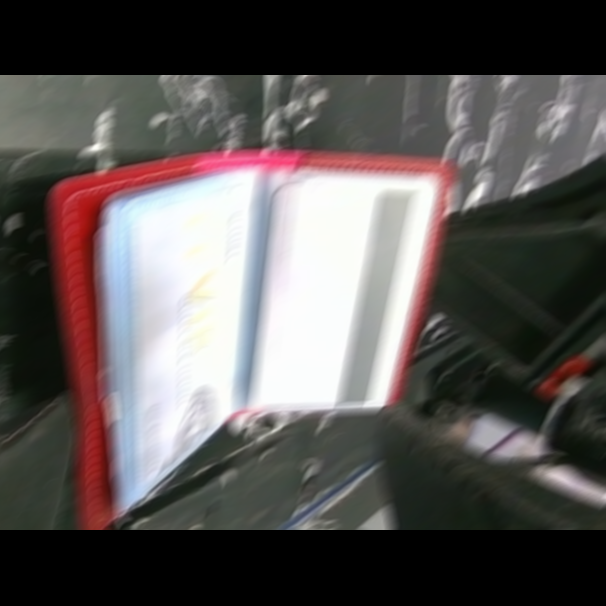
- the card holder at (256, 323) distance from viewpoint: 0.205 m
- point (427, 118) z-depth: 0.278 m
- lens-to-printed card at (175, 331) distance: 0.165 m
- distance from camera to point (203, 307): 0.176 m
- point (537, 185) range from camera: 0.437 m
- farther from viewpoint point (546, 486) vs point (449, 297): point (449, 297)
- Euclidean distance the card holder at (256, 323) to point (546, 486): 0.127 m
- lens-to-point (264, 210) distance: 0.190 m
